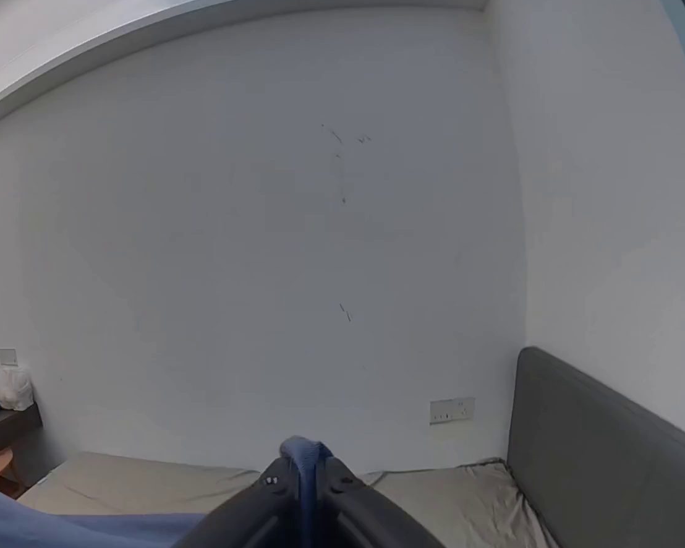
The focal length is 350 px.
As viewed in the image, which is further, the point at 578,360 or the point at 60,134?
the point at 60,134

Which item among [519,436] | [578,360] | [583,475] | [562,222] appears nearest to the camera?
[583,475]

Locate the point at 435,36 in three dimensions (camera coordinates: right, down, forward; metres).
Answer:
(0.397, -0.969, 1.213)

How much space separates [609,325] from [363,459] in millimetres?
996

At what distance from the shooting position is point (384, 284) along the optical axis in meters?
1.234

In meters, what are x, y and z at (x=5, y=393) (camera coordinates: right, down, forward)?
(-1.655, 0.548, 1.114)

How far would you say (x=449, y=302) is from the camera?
4.052ft

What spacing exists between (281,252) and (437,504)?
1.051 meters

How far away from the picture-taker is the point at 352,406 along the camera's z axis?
4.078 feet

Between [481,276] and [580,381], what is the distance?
1.752ft

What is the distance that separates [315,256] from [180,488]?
1.035 metres

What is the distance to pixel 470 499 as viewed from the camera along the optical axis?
1023 millimetres

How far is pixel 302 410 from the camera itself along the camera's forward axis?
1244mm

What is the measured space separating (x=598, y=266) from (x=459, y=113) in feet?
2.461

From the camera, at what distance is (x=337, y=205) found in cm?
122.7

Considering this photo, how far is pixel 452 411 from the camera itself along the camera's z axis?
124.4cm

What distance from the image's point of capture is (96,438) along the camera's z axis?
4.142ft

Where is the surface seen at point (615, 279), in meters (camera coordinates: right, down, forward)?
(0.700, -0.007, 0.733)

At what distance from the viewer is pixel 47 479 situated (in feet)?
3.222

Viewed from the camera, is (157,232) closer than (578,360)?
No

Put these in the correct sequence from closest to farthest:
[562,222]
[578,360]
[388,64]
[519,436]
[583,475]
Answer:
[583,475] < [578,360] < [562,222] < [519,436] < [388,64]

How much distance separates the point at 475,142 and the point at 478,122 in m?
0.087

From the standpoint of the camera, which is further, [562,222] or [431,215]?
[431,215]
